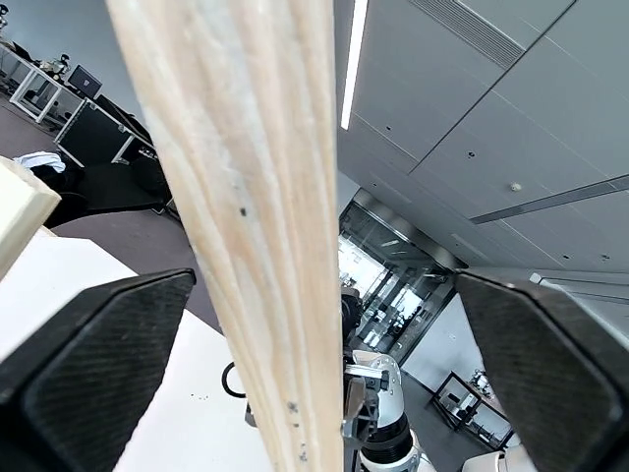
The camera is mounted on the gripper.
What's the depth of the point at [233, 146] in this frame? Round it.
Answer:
Depth: 7 cm.
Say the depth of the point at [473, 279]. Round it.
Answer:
About 8 cm from the camera.
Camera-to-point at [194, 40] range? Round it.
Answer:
Approximately 6 cm.
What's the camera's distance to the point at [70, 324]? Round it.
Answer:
Approximately 5 cm.
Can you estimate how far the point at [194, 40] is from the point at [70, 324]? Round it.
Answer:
I get 6 cm.
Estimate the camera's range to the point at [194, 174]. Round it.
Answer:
About 8 cm.
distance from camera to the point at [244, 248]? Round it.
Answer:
Its depth is about 9 cm.
